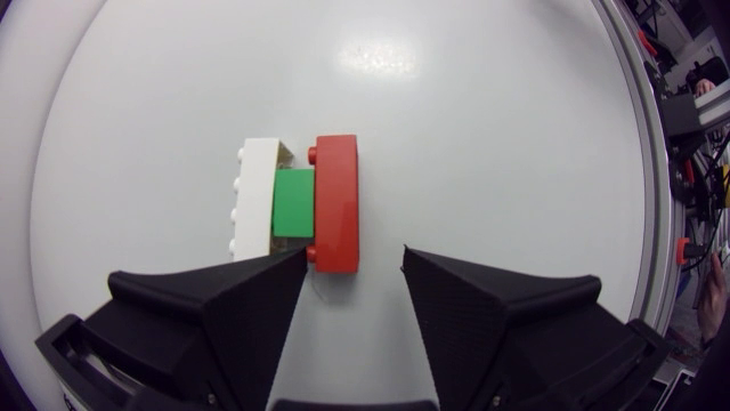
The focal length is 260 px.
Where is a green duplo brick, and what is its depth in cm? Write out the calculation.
Pixel: (292, 218)
Edges: (293, 169), (293, 236)
Span in the image = 236 - 169 = 67 px
Actual span ≈ 3.1 cm
Distance from the camera = focal length * actual span / span in the image = 260 * 3.1 / 67 = 12.0 cm
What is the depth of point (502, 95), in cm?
15.4
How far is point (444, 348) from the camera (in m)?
0.074
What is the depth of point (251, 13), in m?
0.175
